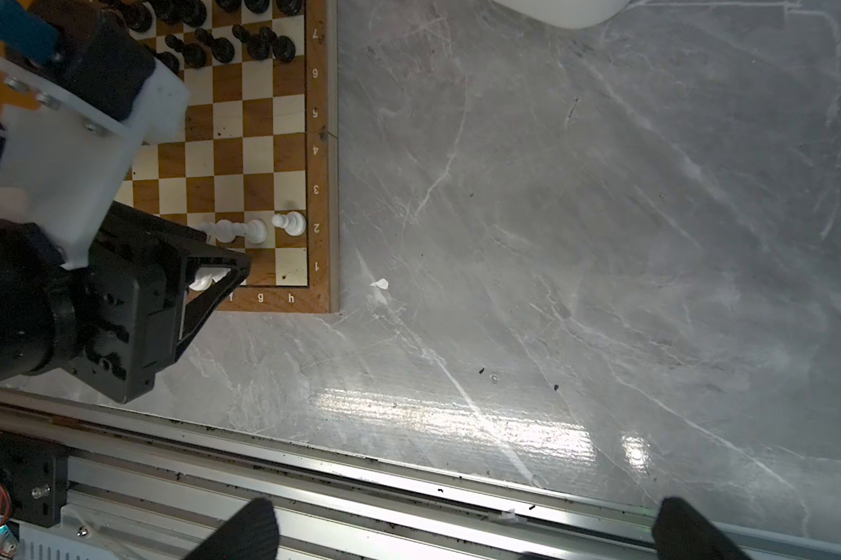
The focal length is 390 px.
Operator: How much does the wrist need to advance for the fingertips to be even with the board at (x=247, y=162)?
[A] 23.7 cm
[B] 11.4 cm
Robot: A
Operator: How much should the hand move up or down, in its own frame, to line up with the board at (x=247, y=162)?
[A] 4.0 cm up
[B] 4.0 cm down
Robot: A
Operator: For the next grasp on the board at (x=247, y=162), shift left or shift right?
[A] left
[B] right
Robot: A
